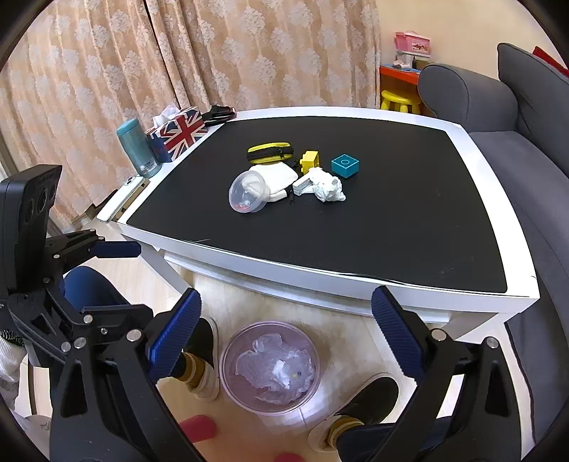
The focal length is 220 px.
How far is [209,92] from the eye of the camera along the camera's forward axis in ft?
3.283

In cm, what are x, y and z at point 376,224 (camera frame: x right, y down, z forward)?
(11.6, -0.8, 26.0)

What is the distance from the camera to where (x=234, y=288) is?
2.463 feet

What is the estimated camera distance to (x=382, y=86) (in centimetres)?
120.5

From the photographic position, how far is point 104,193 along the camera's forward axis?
117.5cm

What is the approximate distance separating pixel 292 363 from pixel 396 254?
0.427 m

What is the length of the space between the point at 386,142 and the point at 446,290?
324mm

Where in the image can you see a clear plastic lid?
(248, 192)

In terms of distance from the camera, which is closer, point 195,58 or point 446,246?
point 446,246

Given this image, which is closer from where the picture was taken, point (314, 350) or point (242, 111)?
point (314, 350)

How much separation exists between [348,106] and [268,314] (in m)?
1.349

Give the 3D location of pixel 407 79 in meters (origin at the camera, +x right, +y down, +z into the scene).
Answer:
(0.699, -0.859, 0.876)

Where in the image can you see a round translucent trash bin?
(222, 366)

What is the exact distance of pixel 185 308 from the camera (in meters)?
0.091

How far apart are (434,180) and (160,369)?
402mm

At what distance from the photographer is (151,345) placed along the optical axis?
0.063m

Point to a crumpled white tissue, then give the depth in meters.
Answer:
(329,187), 0.270 meters

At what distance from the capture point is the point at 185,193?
0.385 metres

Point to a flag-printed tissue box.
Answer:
(180, 133)

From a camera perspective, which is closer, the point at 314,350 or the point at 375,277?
the point at 375,277

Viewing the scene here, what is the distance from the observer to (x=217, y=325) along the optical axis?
2.181 feet
